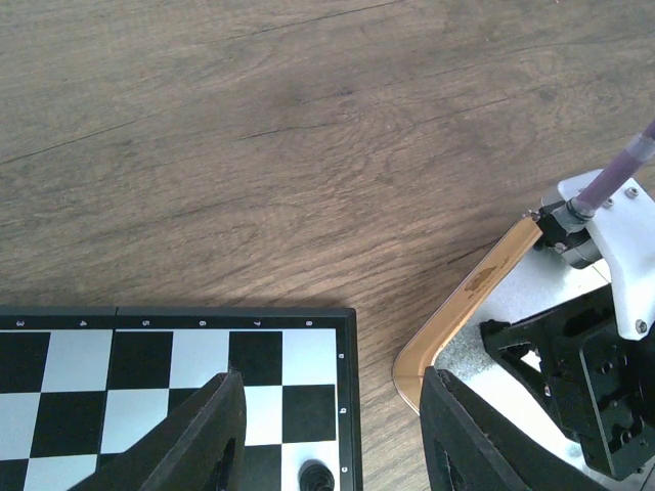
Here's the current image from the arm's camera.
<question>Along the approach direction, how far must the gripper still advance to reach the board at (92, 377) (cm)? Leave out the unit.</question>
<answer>10</answer>
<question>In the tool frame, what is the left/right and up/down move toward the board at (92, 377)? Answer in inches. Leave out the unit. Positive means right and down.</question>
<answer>(-5, 3)</answer>
